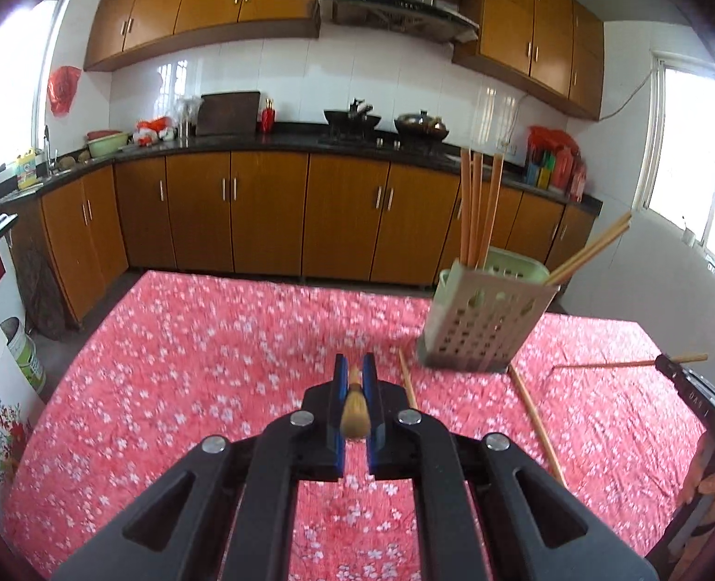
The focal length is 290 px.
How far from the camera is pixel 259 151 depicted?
1158 millimetres

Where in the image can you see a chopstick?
[355,407]

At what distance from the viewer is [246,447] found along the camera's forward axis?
0.226ft

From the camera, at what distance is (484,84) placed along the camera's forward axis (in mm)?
1466

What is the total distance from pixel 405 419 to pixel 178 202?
1573 mm

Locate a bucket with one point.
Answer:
[29, 356]

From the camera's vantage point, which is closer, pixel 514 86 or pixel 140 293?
pixel 140 293

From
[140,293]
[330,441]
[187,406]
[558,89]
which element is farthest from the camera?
[558,89]

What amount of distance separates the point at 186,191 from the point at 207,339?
1256mm

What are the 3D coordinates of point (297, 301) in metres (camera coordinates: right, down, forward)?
(-0.087, 0.016, 0.408)

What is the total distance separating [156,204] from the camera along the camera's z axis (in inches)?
47.78

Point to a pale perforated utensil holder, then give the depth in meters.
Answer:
(484, 322), 0.295 meters

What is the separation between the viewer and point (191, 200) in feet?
4.065

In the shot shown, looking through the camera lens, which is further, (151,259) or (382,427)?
(151,259)

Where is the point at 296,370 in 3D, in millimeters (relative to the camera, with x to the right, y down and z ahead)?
(-67, 89, 305)

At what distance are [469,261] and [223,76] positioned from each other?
6.539ft

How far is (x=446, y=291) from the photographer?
289 millimetres

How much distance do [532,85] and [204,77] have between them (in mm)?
2171

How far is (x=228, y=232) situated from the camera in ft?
4.479

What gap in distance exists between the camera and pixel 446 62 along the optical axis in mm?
1383
